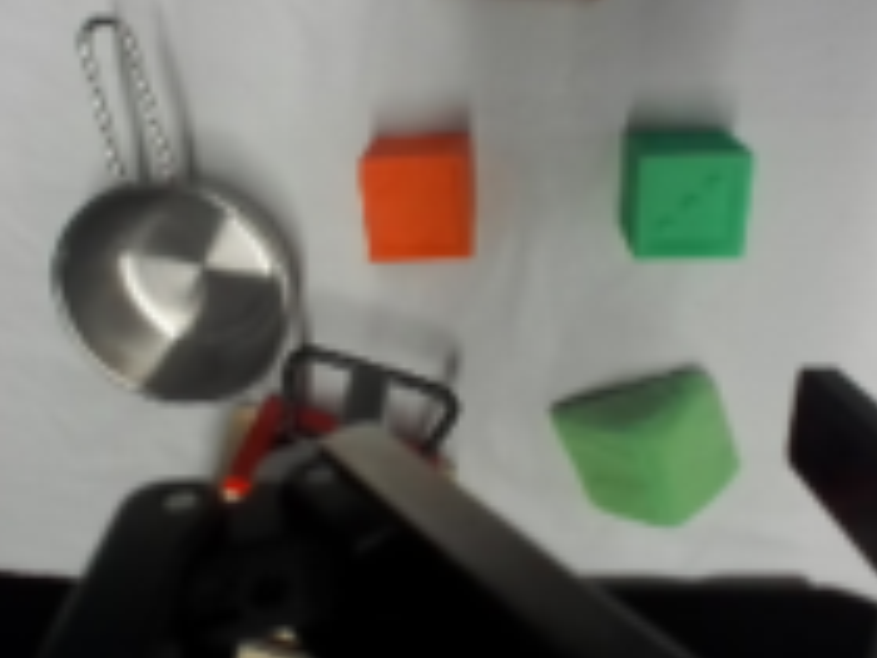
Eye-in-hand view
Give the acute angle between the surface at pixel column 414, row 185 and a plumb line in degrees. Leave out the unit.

88

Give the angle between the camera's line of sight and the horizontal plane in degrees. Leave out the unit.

65

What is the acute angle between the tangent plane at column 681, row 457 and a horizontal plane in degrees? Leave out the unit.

34

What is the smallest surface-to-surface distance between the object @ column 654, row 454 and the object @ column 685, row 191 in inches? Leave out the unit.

3.7

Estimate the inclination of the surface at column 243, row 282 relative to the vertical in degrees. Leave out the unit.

86

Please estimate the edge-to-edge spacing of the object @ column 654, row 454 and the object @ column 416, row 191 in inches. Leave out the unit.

5.1

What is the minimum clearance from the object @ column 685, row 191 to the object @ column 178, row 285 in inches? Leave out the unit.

7.1

